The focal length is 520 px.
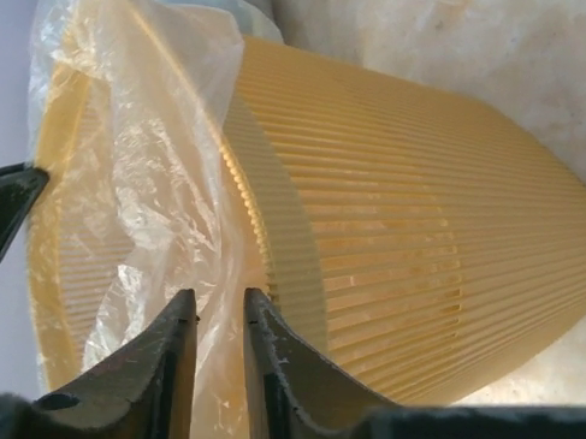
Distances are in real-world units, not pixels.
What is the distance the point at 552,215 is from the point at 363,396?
0.262 m

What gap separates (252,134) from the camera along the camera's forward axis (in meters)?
0.168

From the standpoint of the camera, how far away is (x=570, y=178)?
1.150ft

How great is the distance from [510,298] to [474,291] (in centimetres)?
3.4

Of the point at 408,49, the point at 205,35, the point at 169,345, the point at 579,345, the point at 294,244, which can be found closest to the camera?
the point at 169,345

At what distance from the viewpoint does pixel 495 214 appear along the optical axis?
0.257 m

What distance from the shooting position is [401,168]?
219mm

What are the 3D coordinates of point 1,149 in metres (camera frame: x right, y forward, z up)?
(-0.450, 0.757, 0.108)

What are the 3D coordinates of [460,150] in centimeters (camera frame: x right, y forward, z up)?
(8.1, 26.7, 3.4)

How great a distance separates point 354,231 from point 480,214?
0.087 meters

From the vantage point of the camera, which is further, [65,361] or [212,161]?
[65,361]

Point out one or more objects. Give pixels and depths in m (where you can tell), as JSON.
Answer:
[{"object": "film", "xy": [158, 147]}, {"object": "ribbed bin wall", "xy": [421, 232], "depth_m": 0.213}]

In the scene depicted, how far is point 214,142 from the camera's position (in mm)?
162

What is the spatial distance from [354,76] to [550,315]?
0.541 ft

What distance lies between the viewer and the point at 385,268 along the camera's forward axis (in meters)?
0.194

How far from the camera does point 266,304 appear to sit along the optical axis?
12.5 centimetres

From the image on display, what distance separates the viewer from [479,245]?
23.7 centimetres

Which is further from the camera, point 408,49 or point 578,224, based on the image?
point 408,49
